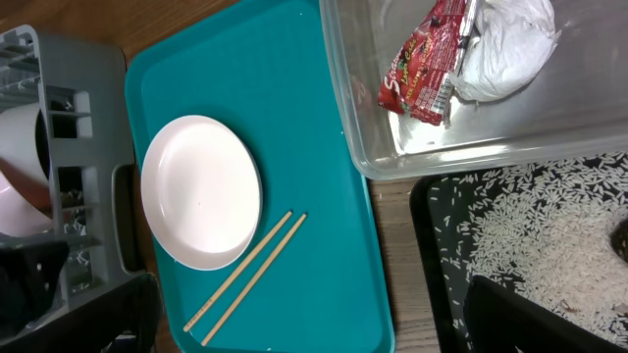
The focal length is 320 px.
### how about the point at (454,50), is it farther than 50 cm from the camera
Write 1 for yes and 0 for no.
0

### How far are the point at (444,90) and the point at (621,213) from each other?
About 16 cm.

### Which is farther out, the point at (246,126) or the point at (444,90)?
The point at (246,126).

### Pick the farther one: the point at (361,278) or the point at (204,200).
The point at (204,200).

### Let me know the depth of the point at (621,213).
About 23 cm.

